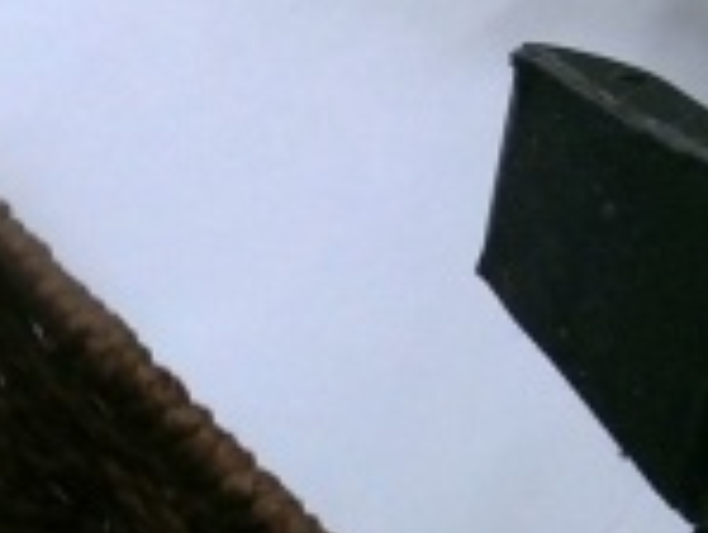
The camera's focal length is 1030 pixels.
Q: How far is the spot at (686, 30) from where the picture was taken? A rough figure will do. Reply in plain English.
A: 0.44 metres.
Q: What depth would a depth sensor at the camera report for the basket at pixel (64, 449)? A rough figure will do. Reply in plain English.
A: 0.14 metres.
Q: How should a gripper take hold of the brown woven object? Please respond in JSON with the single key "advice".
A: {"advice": "Grip the rim gently but securely, and avoid crushing or snagging the woven strands."}
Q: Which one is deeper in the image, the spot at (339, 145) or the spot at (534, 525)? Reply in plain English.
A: The more distant is the spot at (339, 145).
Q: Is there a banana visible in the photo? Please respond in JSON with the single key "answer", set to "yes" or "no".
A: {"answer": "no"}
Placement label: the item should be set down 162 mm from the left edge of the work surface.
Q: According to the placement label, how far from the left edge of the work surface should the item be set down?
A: The item should be set down 162 mm from the left edge of the work surface.
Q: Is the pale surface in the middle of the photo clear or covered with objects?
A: The pale surface in the middle of the photo is clear.
